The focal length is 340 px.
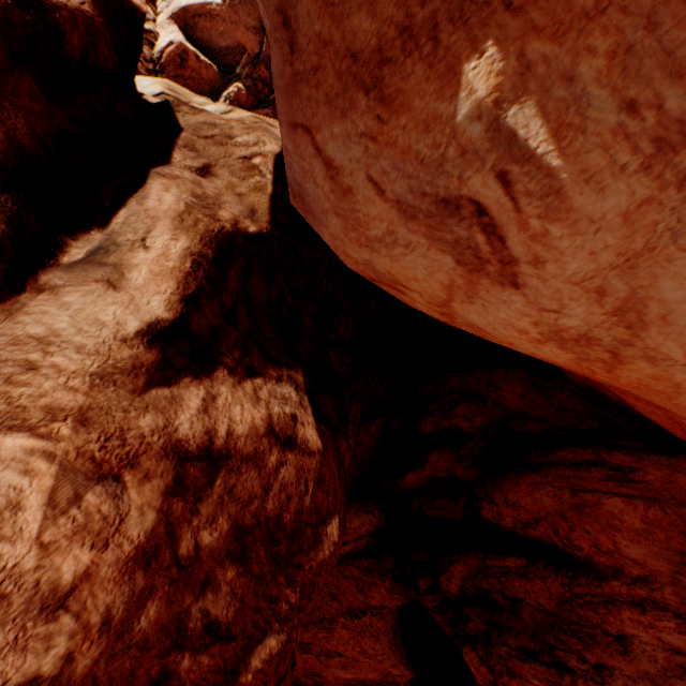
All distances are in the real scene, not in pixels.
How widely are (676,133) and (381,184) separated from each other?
2.37 metres

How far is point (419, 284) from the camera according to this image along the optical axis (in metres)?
4.25

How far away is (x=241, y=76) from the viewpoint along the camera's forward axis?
20.7 m

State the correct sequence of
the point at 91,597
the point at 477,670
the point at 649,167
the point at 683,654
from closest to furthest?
the point at 649,167
the point at 91,597
the point at 683,654
the point at 477,670

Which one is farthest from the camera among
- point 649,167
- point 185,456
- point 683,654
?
point 683,654

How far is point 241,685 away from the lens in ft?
15.8

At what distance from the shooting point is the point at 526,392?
844cm

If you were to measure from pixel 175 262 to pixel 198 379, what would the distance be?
5.93 feet

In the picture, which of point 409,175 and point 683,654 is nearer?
point 409,175

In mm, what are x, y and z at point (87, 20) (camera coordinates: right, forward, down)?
(-3805, 5105, -4794)

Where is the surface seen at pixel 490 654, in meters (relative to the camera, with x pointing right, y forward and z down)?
(3.04, 7.08, 6.43)

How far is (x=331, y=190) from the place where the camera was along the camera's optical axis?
433 cm

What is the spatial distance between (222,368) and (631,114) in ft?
18.2

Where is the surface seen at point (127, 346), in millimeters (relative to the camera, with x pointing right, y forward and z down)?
(-2738, 4348, 48)

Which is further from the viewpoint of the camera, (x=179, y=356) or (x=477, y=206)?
(x=179, y=356)

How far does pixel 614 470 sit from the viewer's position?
679cm

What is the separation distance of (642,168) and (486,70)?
1.44 metres

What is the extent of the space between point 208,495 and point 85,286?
10.5 feet

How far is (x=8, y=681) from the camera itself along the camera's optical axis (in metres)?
2.86

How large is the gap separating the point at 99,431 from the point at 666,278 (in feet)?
18.7

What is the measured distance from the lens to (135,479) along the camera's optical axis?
154 inches

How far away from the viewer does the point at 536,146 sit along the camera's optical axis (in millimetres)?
2754

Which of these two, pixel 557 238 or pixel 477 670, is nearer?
pixel 557 238
